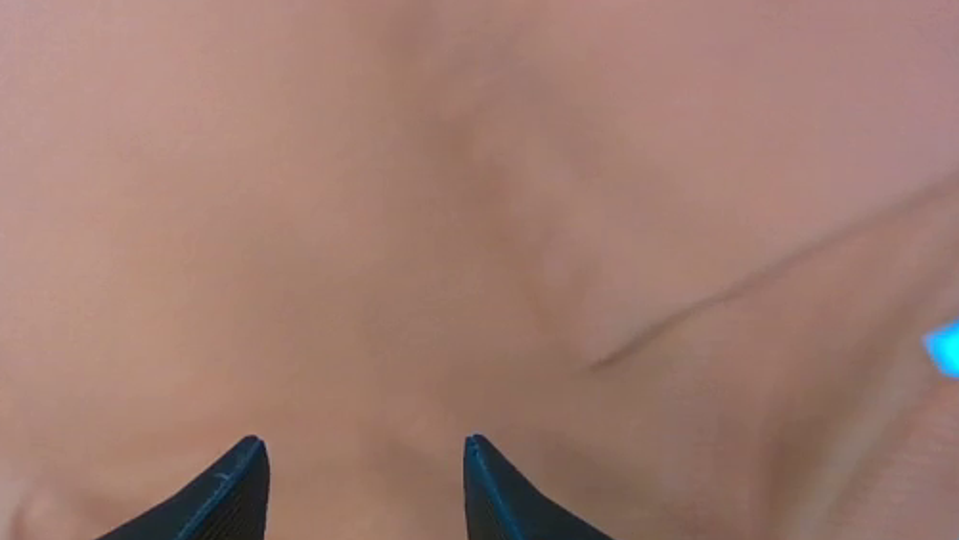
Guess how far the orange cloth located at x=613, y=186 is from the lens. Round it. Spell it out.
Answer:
Eighteen centimetres
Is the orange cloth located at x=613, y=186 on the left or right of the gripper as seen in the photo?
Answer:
Right
